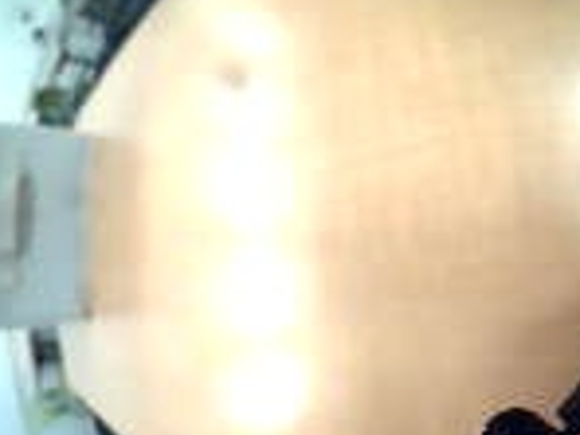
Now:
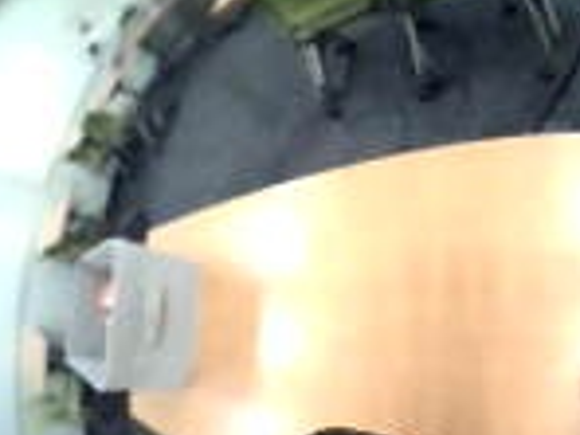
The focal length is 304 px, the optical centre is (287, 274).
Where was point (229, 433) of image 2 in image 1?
[135, 379]
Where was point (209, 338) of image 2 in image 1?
[97, 235]
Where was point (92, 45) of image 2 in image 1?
[35, 30]
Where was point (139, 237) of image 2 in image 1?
hidden
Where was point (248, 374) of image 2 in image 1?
[137, 266]
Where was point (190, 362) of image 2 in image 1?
[81, 281]
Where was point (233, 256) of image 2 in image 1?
[117, 101]
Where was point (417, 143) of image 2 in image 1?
hidden
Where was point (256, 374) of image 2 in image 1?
[145, 261]
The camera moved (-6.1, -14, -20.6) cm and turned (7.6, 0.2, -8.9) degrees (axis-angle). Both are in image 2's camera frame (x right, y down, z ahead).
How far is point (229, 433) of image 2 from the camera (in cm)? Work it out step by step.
Match in image 1: (135, 379)
Lens distortion: too large to triangulate
Estimated depth ≈ 43.2 cm
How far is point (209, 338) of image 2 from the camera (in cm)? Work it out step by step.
Match in image 1: (97, 235)
Lens distortion: too large to triangulate
Estimated depth ≈ 48.9 cm
